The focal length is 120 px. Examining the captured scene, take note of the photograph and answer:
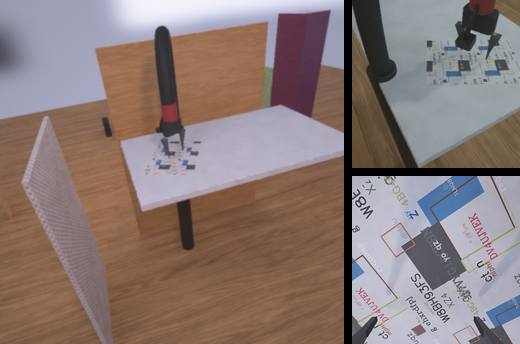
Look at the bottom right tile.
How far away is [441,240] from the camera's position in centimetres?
10.3

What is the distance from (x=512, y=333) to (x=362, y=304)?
0.509ft

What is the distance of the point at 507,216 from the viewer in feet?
0.330

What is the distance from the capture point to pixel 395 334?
125 millimetres

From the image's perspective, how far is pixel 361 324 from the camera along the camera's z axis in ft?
0.393

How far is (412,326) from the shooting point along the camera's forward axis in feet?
0.405

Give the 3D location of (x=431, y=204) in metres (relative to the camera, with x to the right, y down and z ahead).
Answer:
(-0.004, -0.043, 0.095)

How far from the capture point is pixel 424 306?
4.64 inches

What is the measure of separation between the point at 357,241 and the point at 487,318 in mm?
142

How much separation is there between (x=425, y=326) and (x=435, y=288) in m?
0.045

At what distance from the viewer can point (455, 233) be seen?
10.2 cm

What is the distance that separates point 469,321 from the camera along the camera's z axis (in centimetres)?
12.5

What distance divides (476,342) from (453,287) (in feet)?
0.231

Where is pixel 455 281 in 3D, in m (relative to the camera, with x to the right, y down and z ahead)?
(0.018, 0.020, 0.113)

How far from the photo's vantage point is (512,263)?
111 millimetres

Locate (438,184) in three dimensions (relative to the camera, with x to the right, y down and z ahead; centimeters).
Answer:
(0.1, -5.7, 9.2)

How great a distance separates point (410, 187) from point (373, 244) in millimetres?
55
